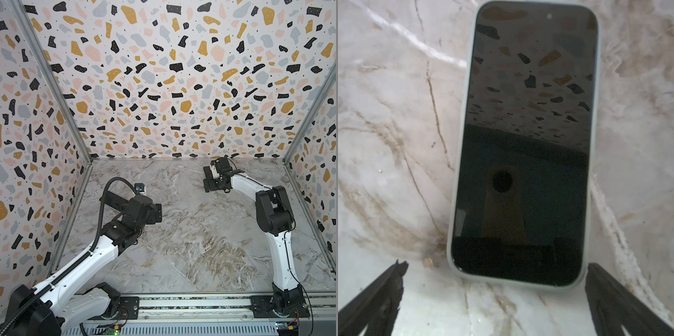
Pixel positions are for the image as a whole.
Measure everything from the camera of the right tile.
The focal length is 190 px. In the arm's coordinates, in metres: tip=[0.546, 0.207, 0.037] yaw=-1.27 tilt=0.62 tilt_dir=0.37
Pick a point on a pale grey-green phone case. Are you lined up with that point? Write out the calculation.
Pale grey-green phone case: pixel (460, 174)
Going straight down, the gripper lands at: (493, 270)
Gap right in the picture ≈ -0.018 m
Gap up in the picture ≈ 0.046 m
Picture right, in the arm's axes = (cos(yaw), sin(yaw)) = (cos(-1.27), sin(-1.27)) = (0.296, -0.955)
Picture up, in the arm's axes = (-sin(yaw), cos(yaw)) = (0.955, 0.296)
Move = gap right · picture right + gap up · picture up = -0.018 · (0.296, -0.955) + 0.046 · (0.955, 0.296) = (0.039, 0.031) m
Goal = tip + move = (0.546, 0.207) + (0.039, 0.031) = (0.585, 0.238) m
Length of the move = √(0.039² + 0.031²) = 0.050 m
Lined up (within 0.02 m)? 0.050 ≥ 0.02, so no
